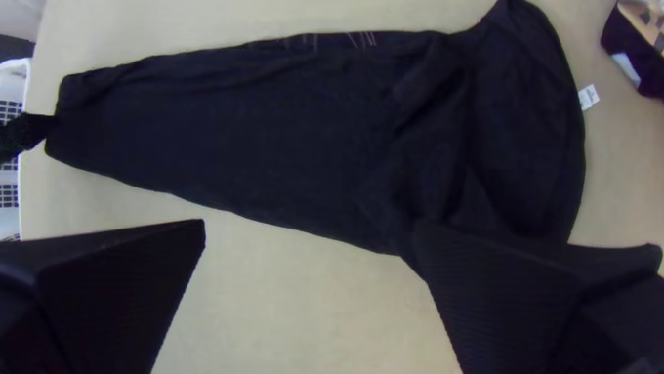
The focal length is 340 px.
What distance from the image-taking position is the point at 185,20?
13.11 inches

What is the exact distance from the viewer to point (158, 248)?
0.076m

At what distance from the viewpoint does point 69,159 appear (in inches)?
15.74

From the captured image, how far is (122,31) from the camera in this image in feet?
1.202

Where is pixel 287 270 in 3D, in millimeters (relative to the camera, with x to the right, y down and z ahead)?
(-42, 83, 321)

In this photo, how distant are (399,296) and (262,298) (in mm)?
140

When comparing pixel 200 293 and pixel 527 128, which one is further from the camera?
pixel 200 293

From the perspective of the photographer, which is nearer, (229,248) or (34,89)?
(229,248)

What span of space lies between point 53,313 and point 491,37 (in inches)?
11.15

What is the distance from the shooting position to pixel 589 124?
0.754ft

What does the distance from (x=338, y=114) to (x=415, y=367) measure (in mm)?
257

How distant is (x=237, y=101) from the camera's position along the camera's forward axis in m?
0.310

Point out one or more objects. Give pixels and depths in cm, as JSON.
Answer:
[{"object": "small white tag", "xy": [588, 97], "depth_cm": 22.7}, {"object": "shirt", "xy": [251, 129], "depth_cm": 30.9}]

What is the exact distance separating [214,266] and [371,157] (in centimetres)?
20.7

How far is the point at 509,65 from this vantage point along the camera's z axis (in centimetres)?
21.6

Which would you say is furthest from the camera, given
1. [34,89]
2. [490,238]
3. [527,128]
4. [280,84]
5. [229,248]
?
[34,89]

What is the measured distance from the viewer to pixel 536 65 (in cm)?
20.3

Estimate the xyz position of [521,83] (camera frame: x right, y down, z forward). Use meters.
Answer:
(0.146, -0.073, 0.217)
